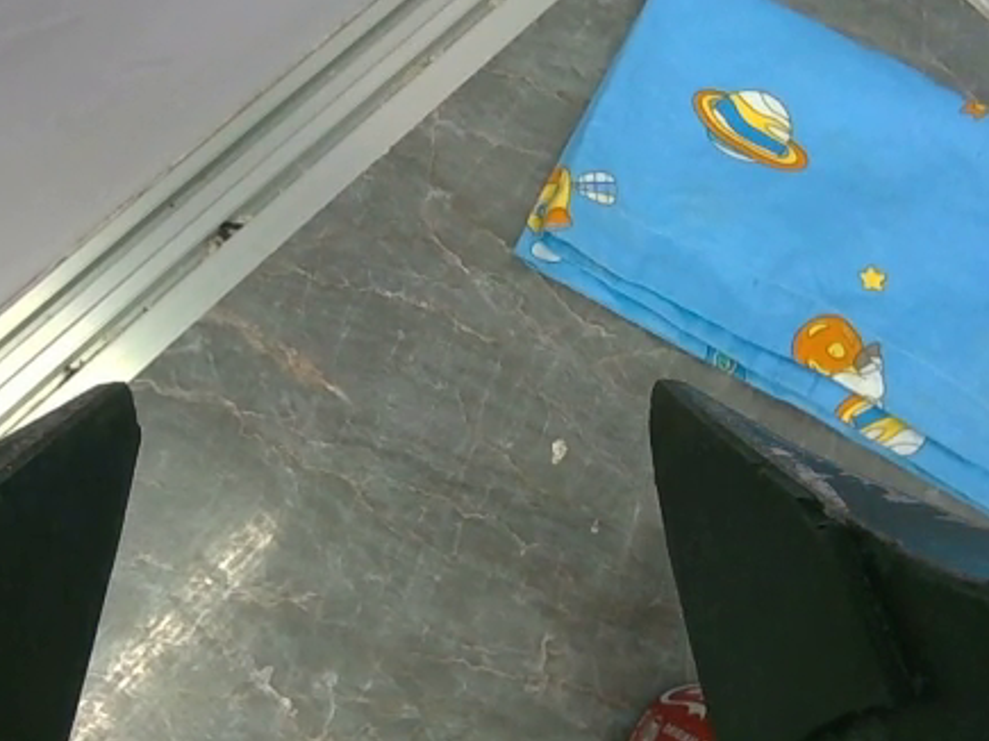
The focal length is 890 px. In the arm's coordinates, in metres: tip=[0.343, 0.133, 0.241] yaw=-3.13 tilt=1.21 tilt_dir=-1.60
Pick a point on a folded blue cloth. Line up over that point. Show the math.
Folded blue cloth: pixel (844, 235)
Spot straight below the gripper: (346, 515)
Error right in the picture ≈ 0.226 m
Error up in the picture ≈ 0.121 m
Picture right, in the arm's axes = (cos(yaw), sin(yaw)) = (cos(-3.13), sin(-3.13)) = (-1.000, -0.012)
Picture up, in the arm's axes = (-sin(yaw), cos(yaw)) = (0.012, -1.000)
Move = error right × picture right + error up × picture up = 0.226 × (-1.000, -0.012) + 0.121 × (0.012, -1.000) = (-0.225, -0.124) m
Goal = tip + move = (0.343, 0.133) + (-0.225, -0.124) = (0.118, 0.009) m
Distance to move = √((-0.225)² + (-0.124)²) = 0.257 m
Lined up to begin with (within 0.02 m)? 0.257 ≥ 0.02, so no
